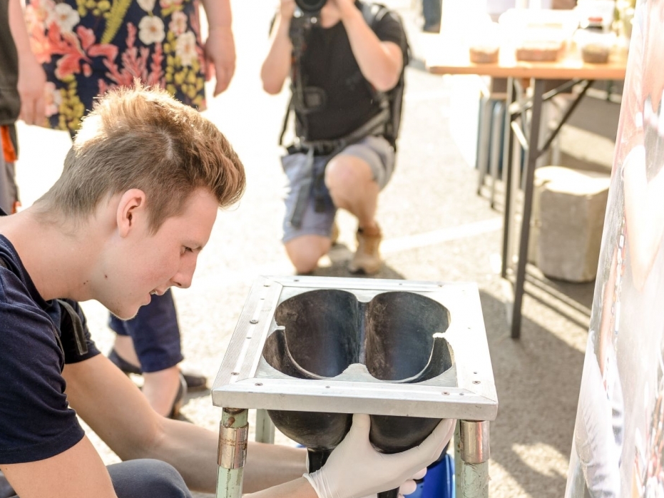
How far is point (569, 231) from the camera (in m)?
3.432
